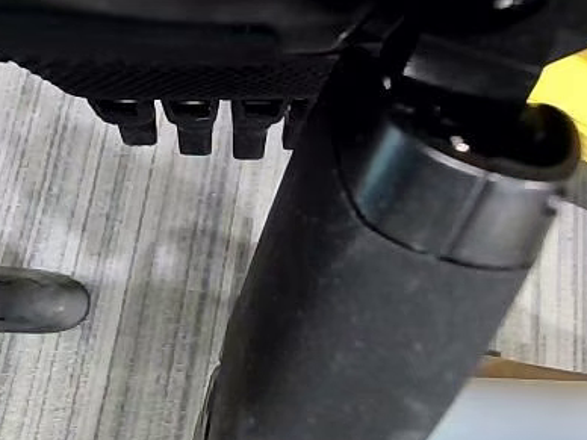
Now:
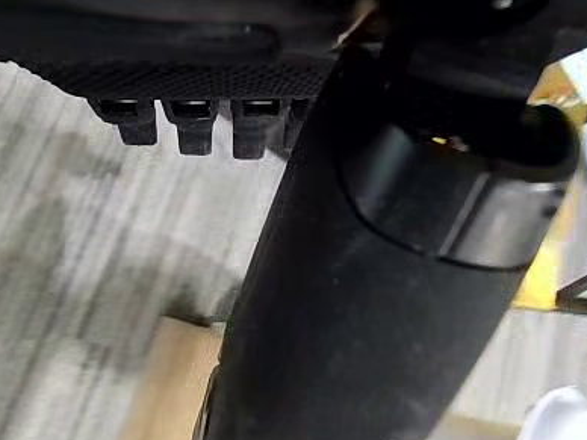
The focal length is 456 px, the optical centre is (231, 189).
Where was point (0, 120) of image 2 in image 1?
[104, 164]
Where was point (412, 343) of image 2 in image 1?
on the gripper
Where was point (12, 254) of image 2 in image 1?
[143, 292]
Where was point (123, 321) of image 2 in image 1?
hidden
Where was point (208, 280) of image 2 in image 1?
hidden
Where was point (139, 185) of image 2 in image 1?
[247, 196]
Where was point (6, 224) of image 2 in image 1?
[131, 263]
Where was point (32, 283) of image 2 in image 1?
[167, 316]
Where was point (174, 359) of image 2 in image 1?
hidden
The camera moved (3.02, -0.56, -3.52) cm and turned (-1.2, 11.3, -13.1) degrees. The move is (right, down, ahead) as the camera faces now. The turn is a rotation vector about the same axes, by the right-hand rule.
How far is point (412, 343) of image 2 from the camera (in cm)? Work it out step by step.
Match in image 1: it moves with the camera, so can't triangulate
Estimated depth ~ 6.7 cm
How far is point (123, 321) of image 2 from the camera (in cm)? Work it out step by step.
Match in image 1: hidden, so can't triangulate
Estimated depth ~ 63.2 cm
